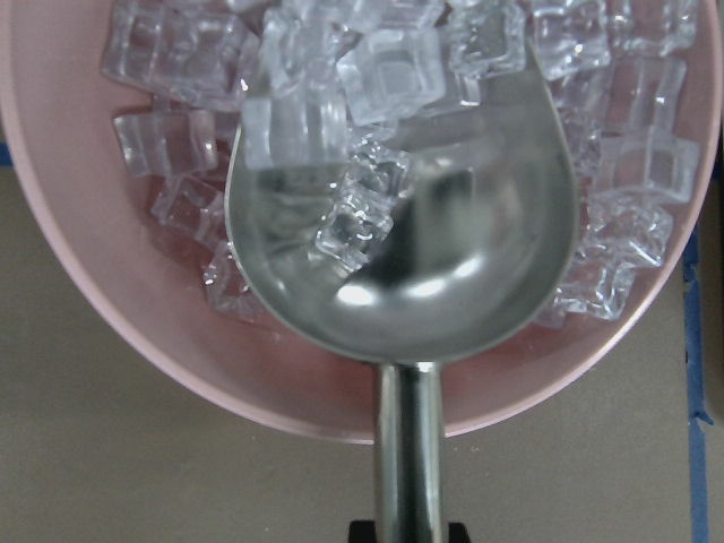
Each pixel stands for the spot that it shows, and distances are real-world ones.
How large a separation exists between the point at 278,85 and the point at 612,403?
0.22 metres

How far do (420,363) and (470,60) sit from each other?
0.327ft

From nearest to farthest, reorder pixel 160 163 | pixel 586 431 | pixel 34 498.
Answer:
pixel 160 163
pixel 34 498
pixel 586 431

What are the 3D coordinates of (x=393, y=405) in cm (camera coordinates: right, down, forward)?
(0.7, 3.4, 13.1)

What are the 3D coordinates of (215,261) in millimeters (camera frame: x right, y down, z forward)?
(-51, -3, 179)

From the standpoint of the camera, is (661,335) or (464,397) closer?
(464,397)

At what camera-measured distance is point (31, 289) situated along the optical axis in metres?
0.21

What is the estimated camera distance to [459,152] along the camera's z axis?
164mm

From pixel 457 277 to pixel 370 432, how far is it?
0.164ft

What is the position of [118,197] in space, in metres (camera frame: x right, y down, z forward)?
(-0.079, -0.023, 0.169)

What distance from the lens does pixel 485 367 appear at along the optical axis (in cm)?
16.2

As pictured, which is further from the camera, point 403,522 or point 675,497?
point 675,497

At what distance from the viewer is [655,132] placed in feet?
0.56

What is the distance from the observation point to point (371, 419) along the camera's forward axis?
0.14 meters

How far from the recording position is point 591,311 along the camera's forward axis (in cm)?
16.5

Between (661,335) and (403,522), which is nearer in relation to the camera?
(403,522)

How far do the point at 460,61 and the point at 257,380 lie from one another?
0.12 metres

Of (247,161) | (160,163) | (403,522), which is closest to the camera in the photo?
(403,522)

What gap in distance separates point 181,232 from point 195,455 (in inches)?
4.14

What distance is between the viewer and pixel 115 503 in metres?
0.22

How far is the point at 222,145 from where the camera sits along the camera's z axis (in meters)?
0.18

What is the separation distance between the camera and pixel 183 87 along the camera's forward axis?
17.3 cm
